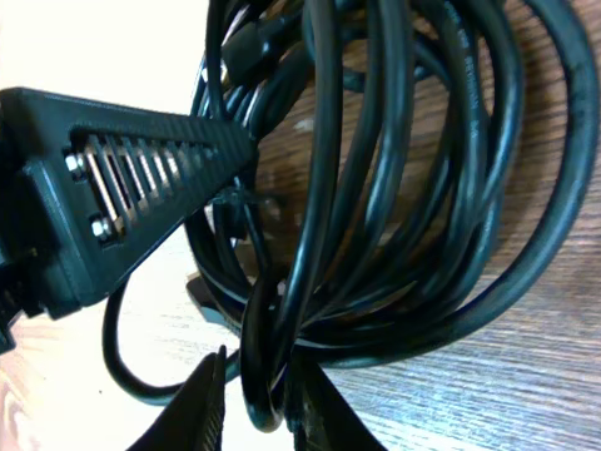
Given the point at (594, 237) and the point at (88, 348), the farther one from the lens is the point at (88, 348).
Given the point at (430, 153) and the point at (224, 152), the farther one from the lens is the point at (224, 152).
Given the point at (135, 416) and the point at (14, 196), the farther one from the lens is the point at (135, 416).
The estimated distance from the point at (13, 254) to the point at (14, 196) is 2.1 cm.
In this image, the depth of the point at (13, 254) is roughly 8.9 cm.
